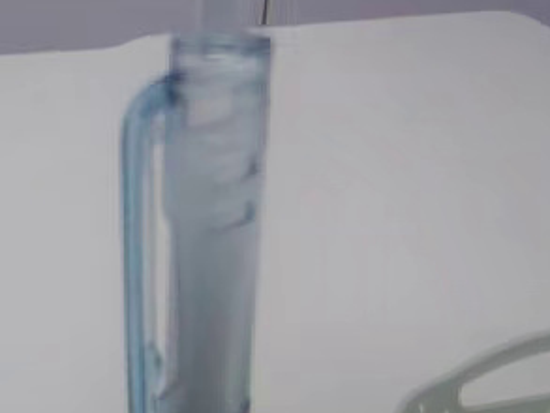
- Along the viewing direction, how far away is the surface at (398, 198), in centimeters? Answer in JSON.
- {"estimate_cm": 60.6}
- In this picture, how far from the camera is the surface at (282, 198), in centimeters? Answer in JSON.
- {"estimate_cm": 58.9}
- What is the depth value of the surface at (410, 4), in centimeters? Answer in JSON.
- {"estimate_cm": 101.7}
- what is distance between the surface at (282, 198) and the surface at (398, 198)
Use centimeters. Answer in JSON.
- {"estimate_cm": 7.6}
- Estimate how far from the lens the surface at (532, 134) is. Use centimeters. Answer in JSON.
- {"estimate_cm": 71.6}
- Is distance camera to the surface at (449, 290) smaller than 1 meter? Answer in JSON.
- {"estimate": true}
